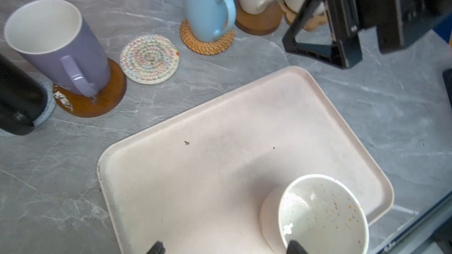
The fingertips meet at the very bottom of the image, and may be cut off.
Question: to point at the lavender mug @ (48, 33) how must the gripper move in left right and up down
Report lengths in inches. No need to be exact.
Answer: left: 10 inches; up: 4 inches

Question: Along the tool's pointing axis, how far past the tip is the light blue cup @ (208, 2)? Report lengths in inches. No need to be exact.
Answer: 11 inches

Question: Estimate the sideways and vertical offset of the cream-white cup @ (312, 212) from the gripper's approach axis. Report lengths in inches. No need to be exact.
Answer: right: 5 inches; down: 4 inches

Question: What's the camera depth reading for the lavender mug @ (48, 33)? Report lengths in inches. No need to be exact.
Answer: 10 inches

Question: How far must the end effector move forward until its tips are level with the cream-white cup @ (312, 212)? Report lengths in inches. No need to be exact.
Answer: 5 inches

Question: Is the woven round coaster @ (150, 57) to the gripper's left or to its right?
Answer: left

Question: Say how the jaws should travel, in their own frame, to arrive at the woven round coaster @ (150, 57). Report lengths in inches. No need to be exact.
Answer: left: 5 inches; up: 3 inches; forward: 12 inches

